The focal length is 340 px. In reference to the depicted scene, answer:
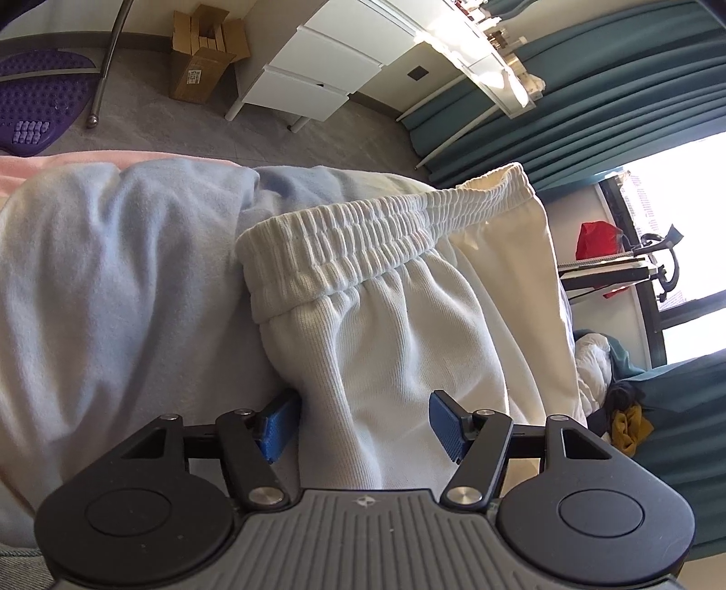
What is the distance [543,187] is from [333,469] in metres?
1.725

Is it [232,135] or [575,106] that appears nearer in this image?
[232,135]

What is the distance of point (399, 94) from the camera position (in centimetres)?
159.2

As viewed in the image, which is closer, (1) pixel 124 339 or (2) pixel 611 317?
(1) pixel 124 339

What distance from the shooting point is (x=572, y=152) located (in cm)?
132.3

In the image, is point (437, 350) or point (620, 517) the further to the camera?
point (437, 350)

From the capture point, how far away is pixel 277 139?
113.8cm

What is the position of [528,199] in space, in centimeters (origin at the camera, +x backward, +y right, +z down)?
(-31.9, 17.2, -12.7)

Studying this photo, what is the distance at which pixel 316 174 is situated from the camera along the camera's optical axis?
0.224m

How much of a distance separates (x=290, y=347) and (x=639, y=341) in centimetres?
186.1

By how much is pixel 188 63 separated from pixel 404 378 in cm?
115.3

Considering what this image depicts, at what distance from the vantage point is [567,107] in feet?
4.121

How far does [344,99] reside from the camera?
104.4 cm

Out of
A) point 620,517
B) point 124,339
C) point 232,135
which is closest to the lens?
point 620,517

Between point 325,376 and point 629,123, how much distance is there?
1871 mm

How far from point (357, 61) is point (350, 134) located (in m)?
0.622

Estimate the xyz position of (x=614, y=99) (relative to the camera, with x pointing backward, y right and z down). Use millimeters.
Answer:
(-1089, 1245, -1108)

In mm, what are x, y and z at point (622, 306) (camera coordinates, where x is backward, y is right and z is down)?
(-1360, 1286, -64)

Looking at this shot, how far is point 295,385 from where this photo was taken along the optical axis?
0.140m

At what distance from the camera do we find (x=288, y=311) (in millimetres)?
137

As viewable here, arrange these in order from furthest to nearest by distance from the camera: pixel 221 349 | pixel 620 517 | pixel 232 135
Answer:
pixel 232 135 → pixel 221 349 → pixel 620 517

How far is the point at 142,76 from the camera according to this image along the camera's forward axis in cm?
75.9
